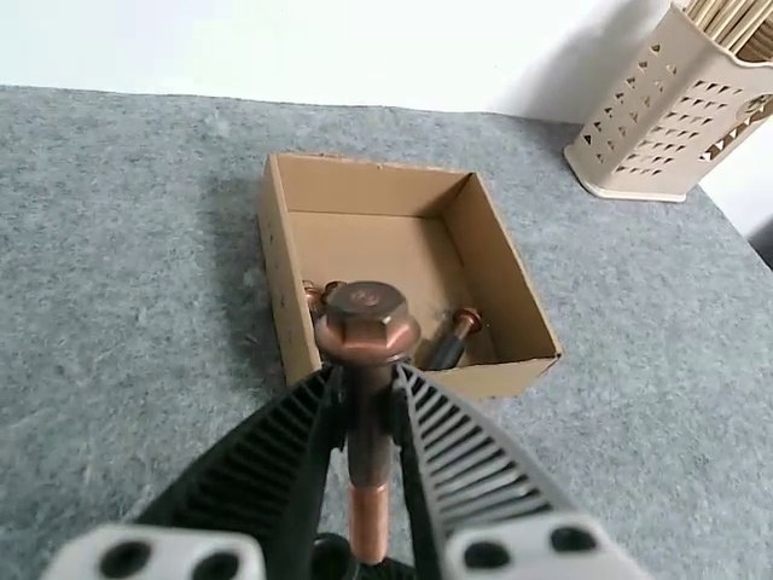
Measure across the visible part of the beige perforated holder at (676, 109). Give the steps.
True size ≈ 15.2 cm
Edge pixels: (620, 197), (727, 52)
Apparent size = √((727 - 620)² + (197 - 52)²) = 180 px
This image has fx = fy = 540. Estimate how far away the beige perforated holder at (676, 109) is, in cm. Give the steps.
Distance = focal length × true size / apparent size = 540 × 15.2 / 180 = 45.6 cm
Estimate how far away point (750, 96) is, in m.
0.454
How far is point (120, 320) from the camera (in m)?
0.294
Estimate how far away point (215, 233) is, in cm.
35.0
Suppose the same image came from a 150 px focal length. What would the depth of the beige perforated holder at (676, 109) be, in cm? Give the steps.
Distance = focal length × true size / apparent size = 150 × 15.2 / 180 = 12.7 cm
